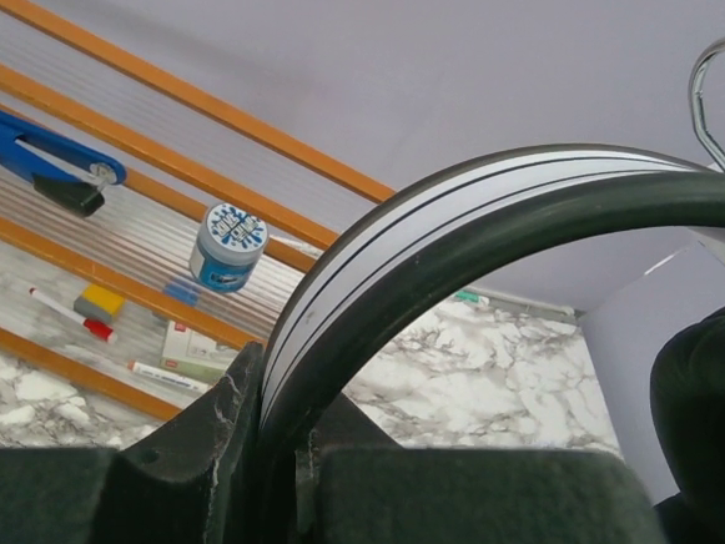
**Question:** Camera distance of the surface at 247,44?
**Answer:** It's roughly 56.0 cm from the lens.

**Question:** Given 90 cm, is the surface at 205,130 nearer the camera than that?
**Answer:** Yes.

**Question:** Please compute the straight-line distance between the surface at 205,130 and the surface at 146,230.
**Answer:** About 12.6 cm.

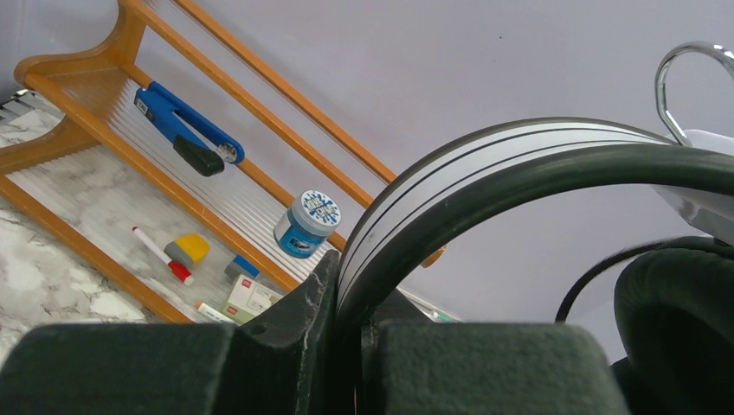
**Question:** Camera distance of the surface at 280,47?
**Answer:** It's roughly 54.4 cm from the lens.

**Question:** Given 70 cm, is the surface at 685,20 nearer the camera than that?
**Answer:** Yes.

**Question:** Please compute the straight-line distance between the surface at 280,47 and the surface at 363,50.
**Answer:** About 12.2 cm.

